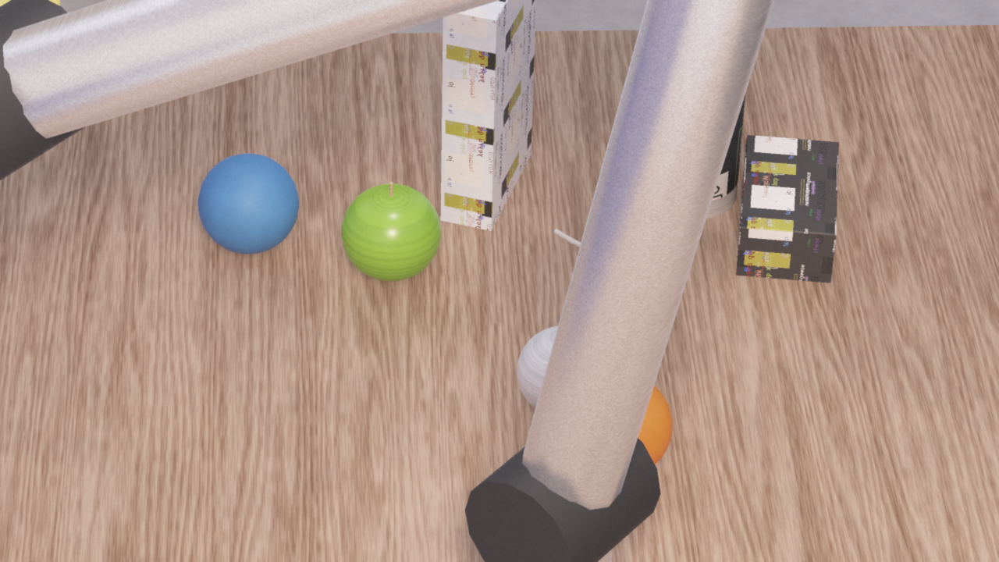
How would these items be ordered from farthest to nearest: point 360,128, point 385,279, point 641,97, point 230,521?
1. point 360,128
2. point 385,279
3. point 230,521
4. point 641,97

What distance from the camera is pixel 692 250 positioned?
4.995ft

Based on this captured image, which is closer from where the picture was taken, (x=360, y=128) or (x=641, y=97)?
(x=641, y=97)

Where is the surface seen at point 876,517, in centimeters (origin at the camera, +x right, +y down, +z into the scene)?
(22.7, 14.3, 184.4)

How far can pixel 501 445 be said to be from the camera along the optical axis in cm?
188.9

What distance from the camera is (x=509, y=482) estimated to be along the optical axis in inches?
64.46

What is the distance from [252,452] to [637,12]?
5.726ft

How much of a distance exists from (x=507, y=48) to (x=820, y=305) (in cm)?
26.5

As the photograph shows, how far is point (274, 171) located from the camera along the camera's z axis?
2004 mm

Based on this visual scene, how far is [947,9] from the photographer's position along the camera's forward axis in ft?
11.689

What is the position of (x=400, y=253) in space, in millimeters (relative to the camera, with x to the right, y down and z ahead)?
(-64, -18, 1979)

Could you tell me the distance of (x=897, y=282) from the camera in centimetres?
202.5

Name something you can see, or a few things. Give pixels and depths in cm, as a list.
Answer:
- box [485, 108]: 199.9 cm

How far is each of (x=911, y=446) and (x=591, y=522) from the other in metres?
0.328

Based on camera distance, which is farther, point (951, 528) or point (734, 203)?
point (734, 203)

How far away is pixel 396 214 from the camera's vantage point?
1.978 meters

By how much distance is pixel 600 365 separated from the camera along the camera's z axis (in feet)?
5.129

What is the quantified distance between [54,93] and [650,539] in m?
0.516
